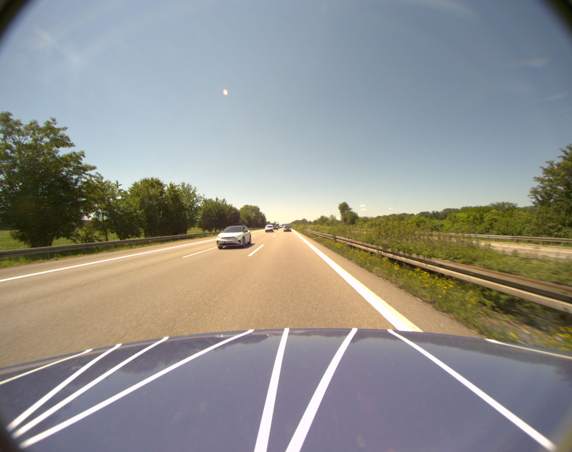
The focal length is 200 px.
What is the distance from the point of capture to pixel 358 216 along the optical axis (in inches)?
3099

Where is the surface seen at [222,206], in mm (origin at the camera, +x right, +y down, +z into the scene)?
(-17079, -5784, 53364)

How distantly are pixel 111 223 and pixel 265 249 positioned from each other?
19780 millimetres

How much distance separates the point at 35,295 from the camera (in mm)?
5351

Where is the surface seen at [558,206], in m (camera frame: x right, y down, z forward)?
(25.79, -2.12, 19.11)

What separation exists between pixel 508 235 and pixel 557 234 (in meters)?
3.98

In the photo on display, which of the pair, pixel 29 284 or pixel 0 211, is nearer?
pixel 29 284

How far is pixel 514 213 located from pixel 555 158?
20.6 feet

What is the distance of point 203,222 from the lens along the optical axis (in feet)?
157

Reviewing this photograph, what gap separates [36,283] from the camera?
6.68 meters

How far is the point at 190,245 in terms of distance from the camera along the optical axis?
64.0 ft

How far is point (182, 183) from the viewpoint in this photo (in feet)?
123

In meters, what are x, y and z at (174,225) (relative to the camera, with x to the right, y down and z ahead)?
(-18.54, -0.45, 33.15)

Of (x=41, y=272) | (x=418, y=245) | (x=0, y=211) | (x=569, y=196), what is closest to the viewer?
(x=418, y=245)

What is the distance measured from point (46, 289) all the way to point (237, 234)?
9350mm

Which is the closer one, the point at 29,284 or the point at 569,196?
the point at 29,284

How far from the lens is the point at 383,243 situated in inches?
274

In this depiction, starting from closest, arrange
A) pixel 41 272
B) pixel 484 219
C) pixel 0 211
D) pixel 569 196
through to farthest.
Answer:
pixel 41 272
pixel 0 211
pixel 569 196
pixel 484 219

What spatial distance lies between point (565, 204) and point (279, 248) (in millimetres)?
27309

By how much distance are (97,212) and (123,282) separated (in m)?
18.8

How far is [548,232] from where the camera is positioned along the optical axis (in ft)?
63.6

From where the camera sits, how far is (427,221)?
122ft

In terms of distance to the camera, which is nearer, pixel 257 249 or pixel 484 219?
pixel 257 249
